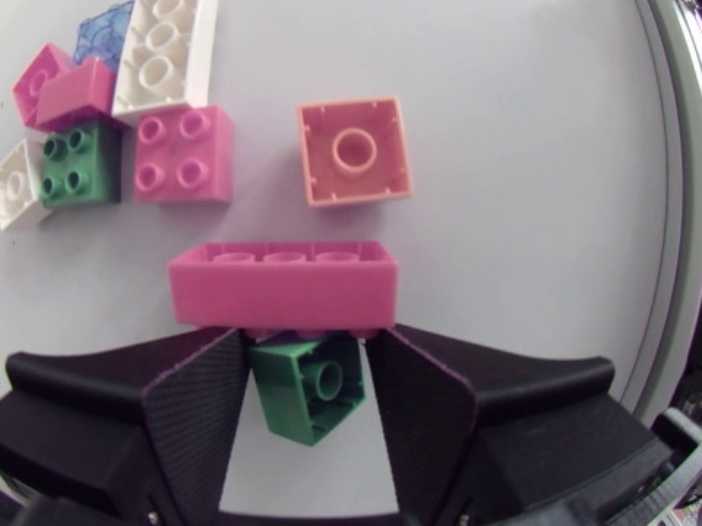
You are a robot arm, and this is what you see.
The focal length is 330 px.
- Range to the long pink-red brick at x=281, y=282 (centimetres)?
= 7.7
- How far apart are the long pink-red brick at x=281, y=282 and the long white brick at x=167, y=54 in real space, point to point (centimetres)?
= 9.2
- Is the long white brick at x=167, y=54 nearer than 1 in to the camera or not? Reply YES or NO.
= NO.
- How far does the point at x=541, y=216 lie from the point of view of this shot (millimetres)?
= 124
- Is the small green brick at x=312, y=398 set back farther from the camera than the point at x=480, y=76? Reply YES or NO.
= NO.
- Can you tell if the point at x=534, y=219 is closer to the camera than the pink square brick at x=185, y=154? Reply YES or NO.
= NO.
